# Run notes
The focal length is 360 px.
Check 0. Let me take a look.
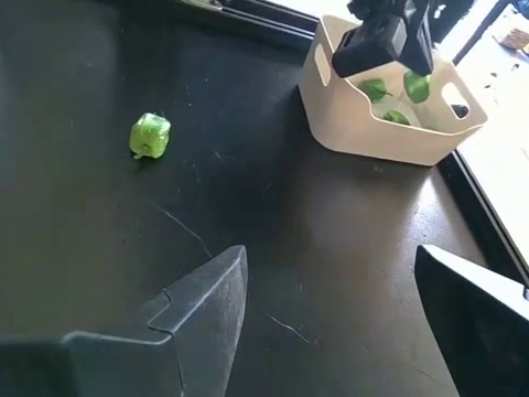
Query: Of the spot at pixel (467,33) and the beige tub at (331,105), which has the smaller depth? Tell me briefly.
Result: Closer: the beige tub at (331,105)
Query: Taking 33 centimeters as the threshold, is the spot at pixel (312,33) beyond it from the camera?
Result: Yes
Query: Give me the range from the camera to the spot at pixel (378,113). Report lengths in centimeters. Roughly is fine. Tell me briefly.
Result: Depth: 45 centimeters.
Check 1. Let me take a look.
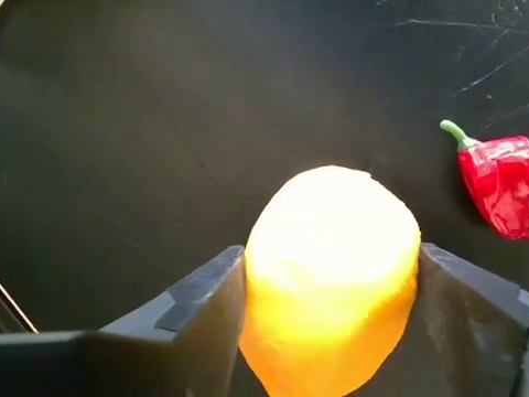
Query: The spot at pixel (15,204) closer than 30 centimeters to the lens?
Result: Yes
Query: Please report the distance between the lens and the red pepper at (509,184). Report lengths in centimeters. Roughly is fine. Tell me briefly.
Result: 10 centimeters from the camera.
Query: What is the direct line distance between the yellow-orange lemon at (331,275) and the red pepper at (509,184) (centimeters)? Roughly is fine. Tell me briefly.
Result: Around 6 centimeters.
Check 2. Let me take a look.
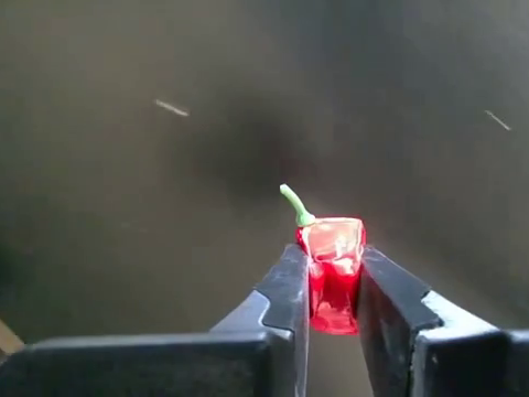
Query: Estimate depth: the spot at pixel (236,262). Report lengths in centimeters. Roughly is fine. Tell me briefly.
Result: Somewhere near 19 centimeters.
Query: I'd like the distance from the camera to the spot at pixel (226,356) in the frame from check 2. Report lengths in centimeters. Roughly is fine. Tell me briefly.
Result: Roughly 4 centimeters.
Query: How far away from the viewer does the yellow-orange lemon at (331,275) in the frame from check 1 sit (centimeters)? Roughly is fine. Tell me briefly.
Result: Depth: 9 centimeters.
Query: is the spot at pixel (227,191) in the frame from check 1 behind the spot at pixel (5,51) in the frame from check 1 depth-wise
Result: No
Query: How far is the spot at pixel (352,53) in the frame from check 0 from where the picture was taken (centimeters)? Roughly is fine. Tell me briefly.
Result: Estimated at 26 centimeters.
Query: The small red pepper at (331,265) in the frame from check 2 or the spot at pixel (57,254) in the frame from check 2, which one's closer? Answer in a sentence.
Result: The small red pepper at (331,265) in the frame from check 2 is nearer the lens.
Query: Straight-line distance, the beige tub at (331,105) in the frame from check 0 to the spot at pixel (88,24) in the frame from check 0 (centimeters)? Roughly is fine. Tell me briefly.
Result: roughly 25 centimeters
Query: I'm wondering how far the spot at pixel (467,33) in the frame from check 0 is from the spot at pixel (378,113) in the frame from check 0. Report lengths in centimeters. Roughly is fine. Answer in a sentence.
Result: I get 298 centimeters.
